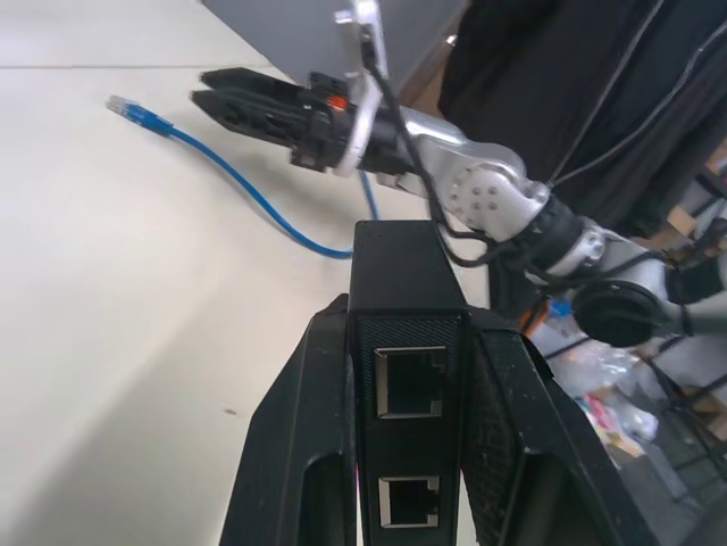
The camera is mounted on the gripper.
Along the viewing direction, how far away is the small black box located at column 407, row 374? Reply in plain English. From the viewpoint of this photo, the small black box located at column 407, row 374 is 0.075 m away.
Along the viewing direction, how far away is the point at column 327, row 124? Reply in plain English. From the viewpoint of this photo, the point at column 327, row 124 is 0.306 m away.
Along the viewing direction, how far away is the point at column 495, row 403? Reply in plain English. From the viewpoint of this photo, the point at column 495, row 403 is 0.064 m away.
Along the viewing direction, how far away is the point at column 439, row 145? Reply in plain English. From the viewpoint of this photo, the point at column 439, row 145 is 0.332 m away.
Along the viewing direction, how far away is the point at column 286, row 387? Reply in plain English. From the viewpoint of this photo, the point at column 286, row 387 is 0.068 m away.
